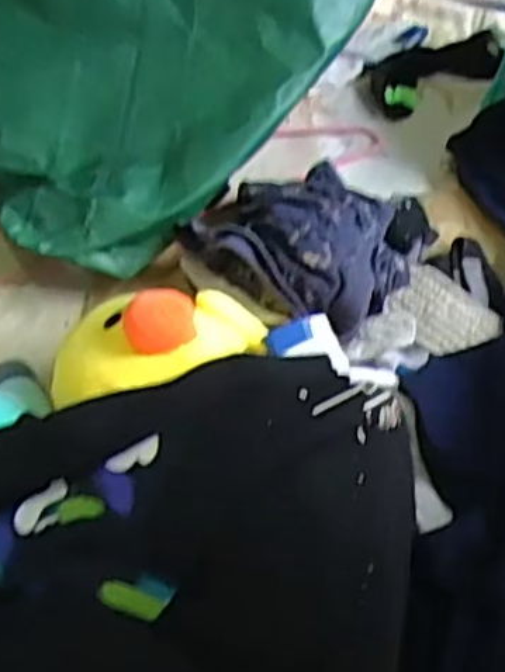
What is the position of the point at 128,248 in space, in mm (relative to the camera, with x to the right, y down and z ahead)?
(-100, -70, 715)

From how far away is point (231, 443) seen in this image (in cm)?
48.2

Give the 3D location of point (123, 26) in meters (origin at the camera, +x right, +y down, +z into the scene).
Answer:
(-0.103, -0.252, 0.729)

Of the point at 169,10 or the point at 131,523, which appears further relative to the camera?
the point at 169,10

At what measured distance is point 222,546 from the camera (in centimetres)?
47.7

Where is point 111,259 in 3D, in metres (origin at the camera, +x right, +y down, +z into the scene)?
(-0.114, -0.061, 0.716)

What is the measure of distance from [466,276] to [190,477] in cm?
31.8

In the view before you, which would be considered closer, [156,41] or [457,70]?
[156,41]

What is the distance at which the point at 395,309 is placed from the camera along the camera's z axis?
66.8 cm

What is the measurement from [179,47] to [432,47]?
0.274 meters

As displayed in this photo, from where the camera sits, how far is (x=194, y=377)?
53.0cm

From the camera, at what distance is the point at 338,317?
654 millimetres

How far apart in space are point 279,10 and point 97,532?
447 millimetres

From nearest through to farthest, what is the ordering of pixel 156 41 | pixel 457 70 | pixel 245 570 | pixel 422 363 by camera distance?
pixel 245 570
pixel 422 363
pixel 156 41
pixel 457 70

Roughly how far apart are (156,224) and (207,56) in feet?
0.481

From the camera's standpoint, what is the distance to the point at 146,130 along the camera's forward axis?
729mm

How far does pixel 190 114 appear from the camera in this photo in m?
0.731

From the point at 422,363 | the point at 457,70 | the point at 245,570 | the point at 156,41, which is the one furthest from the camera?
the point at 457,70

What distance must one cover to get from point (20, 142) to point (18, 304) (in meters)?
0.136

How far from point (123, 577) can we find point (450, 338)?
0.323 meters

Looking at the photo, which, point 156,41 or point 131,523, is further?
point 156,41

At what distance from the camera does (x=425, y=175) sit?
2.513ft

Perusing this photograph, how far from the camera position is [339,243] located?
0.673 meters
